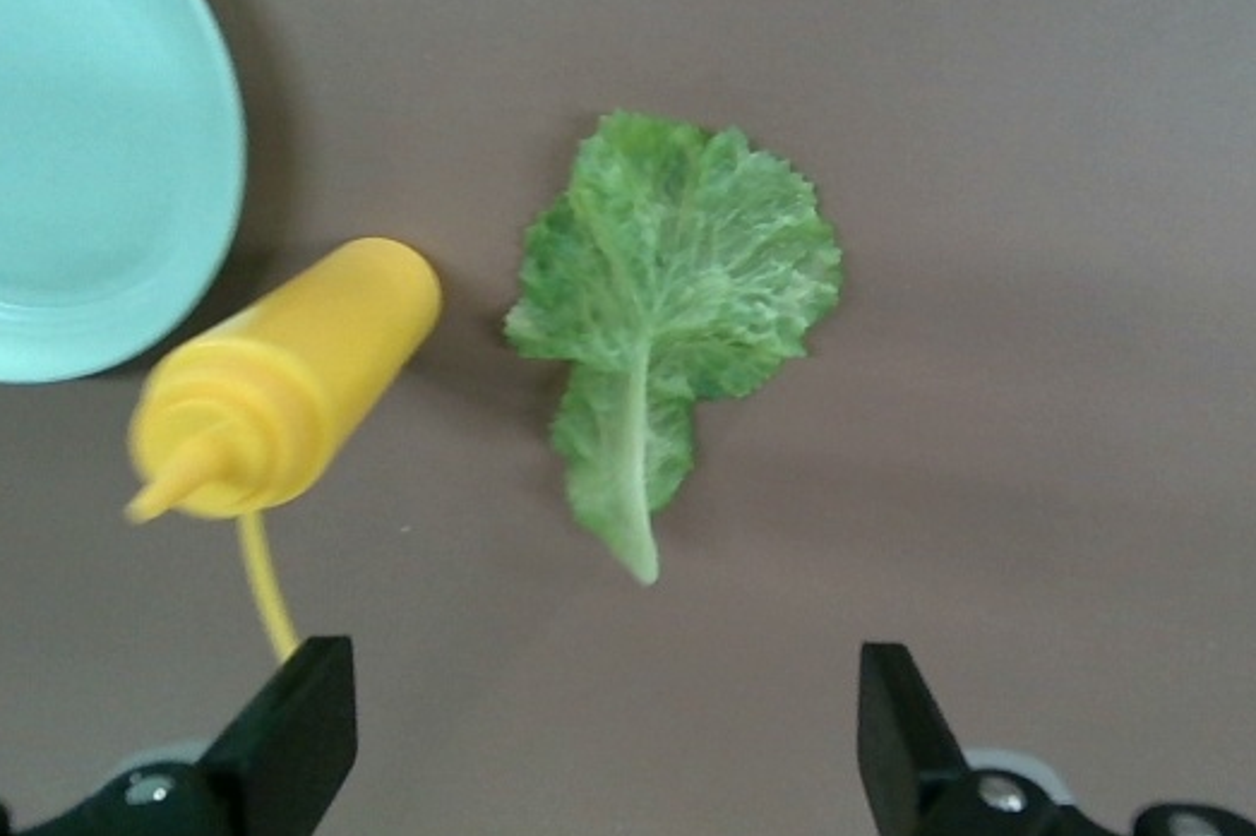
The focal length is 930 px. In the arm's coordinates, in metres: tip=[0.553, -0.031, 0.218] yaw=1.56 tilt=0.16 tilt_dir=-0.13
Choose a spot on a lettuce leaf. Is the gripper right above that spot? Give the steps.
Lettuce leaf: at (666, 308)
Spot straight below the gripper: (651, 354)
Error right in the image: about 0.006 m
Error up in the image: about 0.016 m
Image right, in the arm's axes = (cos(yaw), sin(yaw)) = (cos(1.56), sin(1.56)) = (0.011, 1.000)
Image up, in the arm's axes = (-sin(yaw), cos(yaw)) = (-1.000, 0.011)
Move = error right * image right + error up * image up = 0.006 * (0.011, 1.000) + 0.016 * (-1.000, 0.011) = (-0.016, 0.006) m
Goal = tip + move = (0.553, -0.031) + (-0.016, 0.006) = (0.537, -0.025) m
Distance to move = sqrt((-0.016)^2 + 0.006^2) = 0.017 m
Lined up (within 0.02 m)? 0.017 < 0.02, so yes
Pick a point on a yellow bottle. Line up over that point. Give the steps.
Yellow bottle: at (286, 385)
Spot straight below the gripper: (651, 354)
Error right in the image: about -0.085 m
Error up in the image: about 0.027 m (measured in the arm's xy plane; from this camera angle, the point appears below the landing spot)
Image right, in the arm's axes = (cos(yaw), sin(yaw)) = (cos(1.56), sin(1.56)) = (0.011, 1.000)
Image up, in the arm's axes = (-sin(yaw), cos(yaw)) = (-1.000, 0.011)
Move = error right * image right + error up * image up = -0.085 * (0.011, 1.000) + 0.027 * (-1.000, 0.011) = (-0.028, -0.085) m
Goal = tip + move = (0.553, -0.031) + (-0.028, -0.085) = (0.525, -0.116) m
Distance to move = sqrt((-0.028)^2 + (-0.085)^2) = 0.089 m
Lined up before the move (within 0.02 m)? 0.089 >= 0.02, so no
